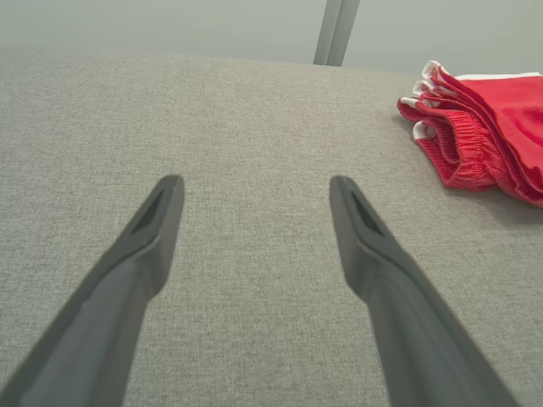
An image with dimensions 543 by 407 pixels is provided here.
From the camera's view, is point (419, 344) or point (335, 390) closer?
point (419, 344)

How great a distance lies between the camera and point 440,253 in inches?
9.40

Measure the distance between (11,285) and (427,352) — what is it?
189 mm

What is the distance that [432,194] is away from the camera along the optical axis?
27.9 cm

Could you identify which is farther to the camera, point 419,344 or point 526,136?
point 526,136

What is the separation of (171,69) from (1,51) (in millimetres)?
185

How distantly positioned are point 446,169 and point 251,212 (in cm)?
16.1

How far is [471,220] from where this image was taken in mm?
266

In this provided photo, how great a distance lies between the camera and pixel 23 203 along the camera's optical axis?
8.16 inches

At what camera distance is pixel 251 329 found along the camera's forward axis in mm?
185

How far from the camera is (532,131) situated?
10.99 inches

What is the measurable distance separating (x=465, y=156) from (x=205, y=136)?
19.1 centimetres

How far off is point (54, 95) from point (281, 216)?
228mm

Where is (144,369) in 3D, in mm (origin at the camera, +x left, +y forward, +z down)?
(56, 164, 73)

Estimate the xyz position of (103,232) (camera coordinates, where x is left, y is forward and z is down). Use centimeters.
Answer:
(9.5, 20.3, 1.7)

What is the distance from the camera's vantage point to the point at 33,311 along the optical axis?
16.8 cm

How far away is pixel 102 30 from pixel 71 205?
0.55m

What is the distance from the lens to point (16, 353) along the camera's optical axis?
6.14 inches

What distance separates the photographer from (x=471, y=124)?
0.27 m

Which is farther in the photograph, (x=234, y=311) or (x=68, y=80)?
(x=68, y=80)

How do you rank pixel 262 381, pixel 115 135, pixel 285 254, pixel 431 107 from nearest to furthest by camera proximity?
pixel 262 381 < pixel 285 254 < pixel 115 135 < pixel 431 107

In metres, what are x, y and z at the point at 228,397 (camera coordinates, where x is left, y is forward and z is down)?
(0.019, 0.165, 0.084)

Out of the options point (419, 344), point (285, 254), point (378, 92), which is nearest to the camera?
point (419, 344)
